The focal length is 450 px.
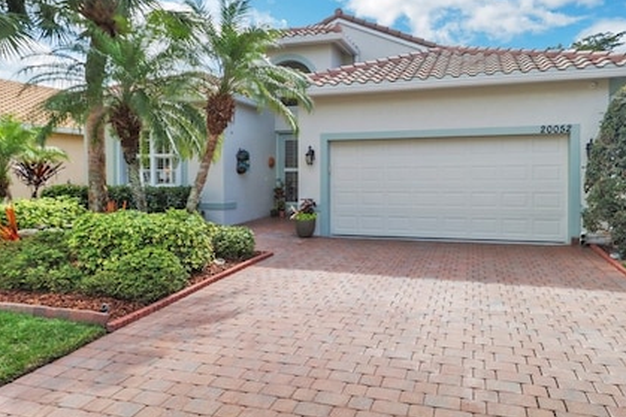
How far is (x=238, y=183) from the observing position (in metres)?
14.0

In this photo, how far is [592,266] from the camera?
25.8 ft

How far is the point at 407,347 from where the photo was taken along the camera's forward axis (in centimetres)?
455

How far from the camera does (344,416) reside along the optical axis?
10.9 ft

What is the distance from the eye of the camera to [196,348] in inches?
184

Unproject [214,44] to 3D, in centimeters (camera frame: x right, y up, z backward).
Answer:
(-188, 316, -865)

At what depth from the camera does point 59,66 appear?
30.4 ft

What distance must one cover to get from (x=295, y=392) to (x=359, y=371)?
0.66 m

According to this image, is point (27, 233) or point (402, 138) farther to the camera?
point (402, 138)

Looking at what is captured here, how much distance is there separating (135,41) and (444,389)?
8.47m

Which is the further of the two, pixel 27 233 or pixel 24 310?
pixel 27 233

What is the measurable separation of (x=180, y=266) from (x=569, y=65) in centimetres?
913

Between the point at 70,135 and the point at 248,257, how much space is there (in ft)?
40.0

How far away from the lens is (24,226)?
32.1 ft

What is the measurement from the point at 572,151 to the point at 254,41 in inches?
289

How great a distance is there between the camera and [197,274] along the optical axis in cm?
754

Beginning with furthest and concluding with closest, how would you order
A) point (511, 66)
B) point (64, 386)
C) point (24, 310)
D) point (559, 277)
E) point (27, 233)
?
point (511, 66) → point (27, 233) → point (559, 277) → point (24, 310) → point (64, 386)

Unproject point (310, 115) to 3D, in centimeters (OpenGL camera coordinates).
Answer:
(-6, 249, -1194)

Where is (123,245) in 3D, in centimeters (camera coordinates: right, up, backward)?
(-273, -53, -671)

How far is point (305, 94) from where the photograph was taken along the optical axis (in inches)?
420

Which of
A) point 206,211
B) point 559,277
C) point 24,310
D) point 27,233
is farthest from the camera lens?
point 206,211

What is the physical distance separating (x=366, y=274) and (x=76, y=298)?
4334 mm

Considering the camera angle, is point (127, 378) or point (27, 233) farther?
point (27, 233)
